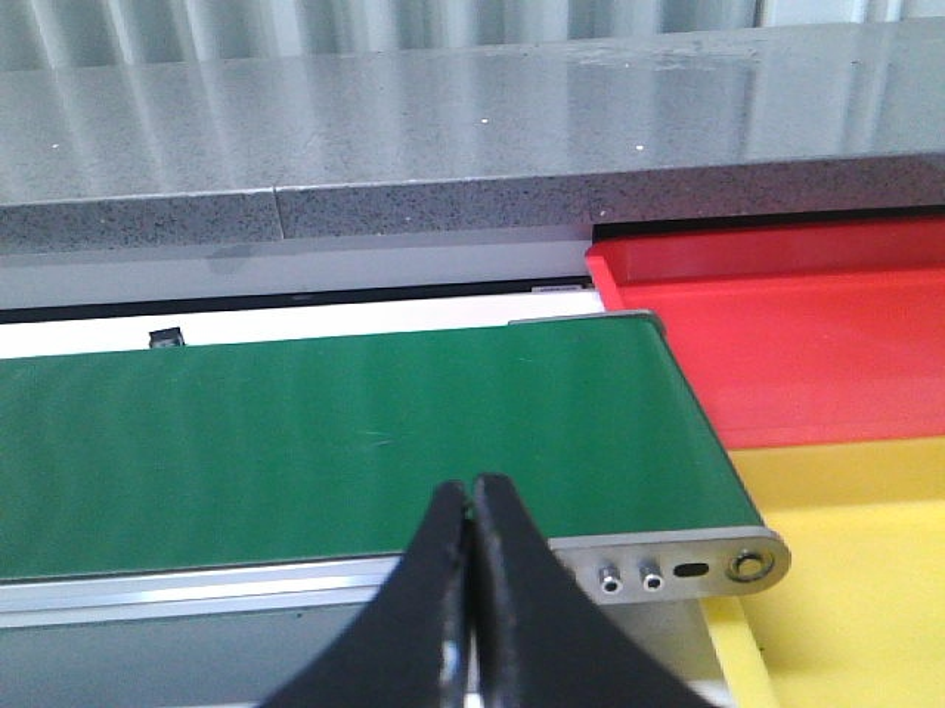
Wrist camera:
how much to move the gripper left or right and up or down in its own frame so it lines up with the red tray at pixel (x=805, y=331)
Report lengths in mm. right by 215 millimetres; down by 93 millimetres
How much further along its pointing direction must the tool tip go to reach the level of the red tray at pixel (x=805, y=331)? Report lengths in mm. approx. 353 millimetres
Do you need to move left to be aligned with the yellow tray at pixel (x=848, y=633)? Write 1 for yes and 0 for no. 0
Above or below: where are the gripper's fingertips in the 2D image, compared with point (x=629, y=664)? above
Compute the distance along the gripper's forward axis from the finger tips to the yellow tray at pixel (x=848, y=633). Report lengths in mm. approx. 127 millimetres
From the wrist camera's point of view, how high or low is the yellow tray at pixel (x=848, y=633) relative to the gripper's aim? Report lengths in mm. down by 135 millimetres
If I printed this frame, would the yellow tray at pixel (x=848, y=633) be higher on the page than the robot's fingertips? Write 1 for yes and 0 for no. 0
